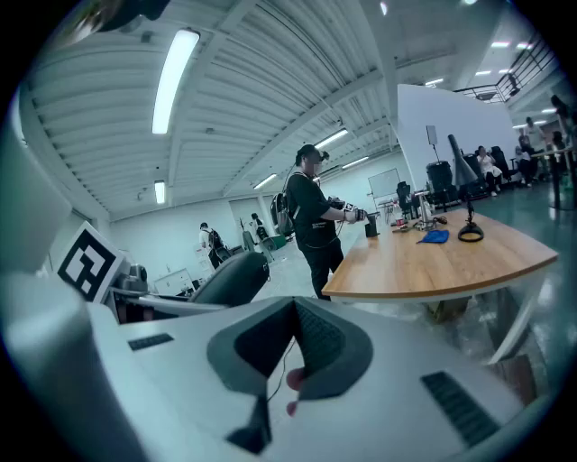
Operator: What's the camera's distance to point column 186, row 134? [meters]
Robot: 1.65
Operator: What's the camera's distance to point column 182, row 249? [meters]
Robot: 3.61
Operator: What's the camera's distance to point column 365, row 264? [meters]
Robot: 0.65
